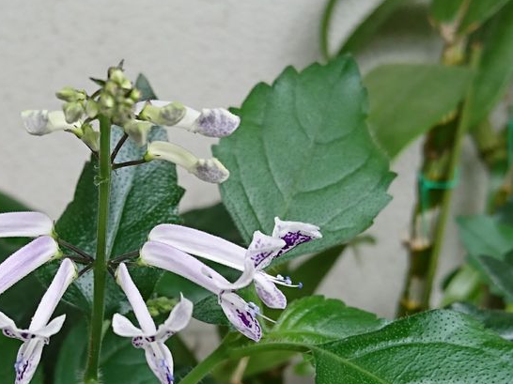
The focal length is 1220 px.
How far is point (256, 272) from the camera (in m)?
0.226
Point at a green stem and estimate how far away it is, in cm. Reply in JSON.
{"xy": [99, 270], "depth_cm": 22.5}
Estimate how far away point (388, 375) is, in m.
0.237
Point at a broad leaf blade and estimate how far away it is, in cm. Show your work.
Location: (306, 155)
Opposite edges: (293, 254), (320, 65)
Size in pixels = √((320 − 293)² + (254 − 65)²) = 191 px
Actual size ≈ 4.5 cm
Distance = focal length × actual size / size in pixels = 1220 × 4.5 / 191 = 28.7 cm
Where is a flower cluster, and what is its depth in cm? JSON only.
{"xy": [154, 250], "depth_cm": 23.1}
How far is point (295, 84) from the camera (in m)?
0.292
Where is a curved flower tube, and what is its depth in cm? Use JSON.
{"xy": [149, 329], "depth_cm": 21.6}
